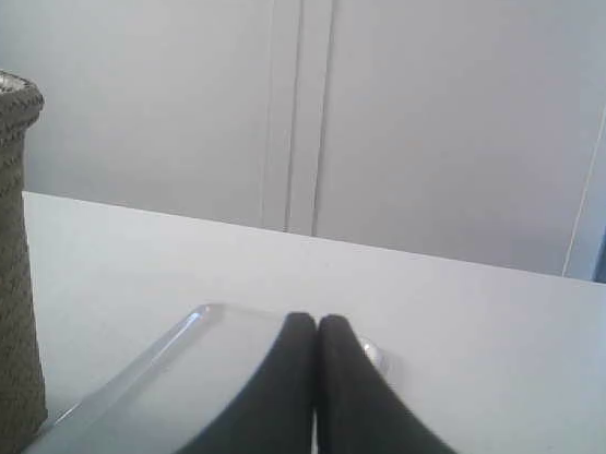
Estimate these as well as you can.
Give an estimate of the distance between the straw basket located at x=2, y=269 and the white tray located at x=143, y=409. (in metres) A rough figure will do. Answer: 0.16
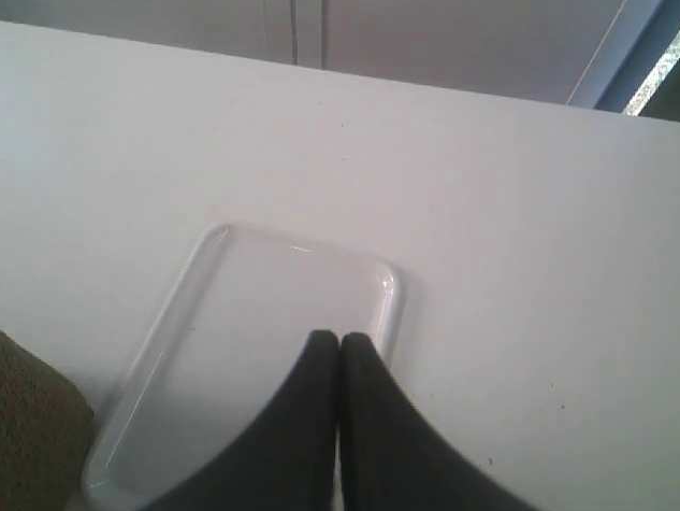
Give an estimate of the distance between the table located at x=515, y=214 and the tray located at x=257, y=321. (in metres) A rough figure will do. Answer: 0.28
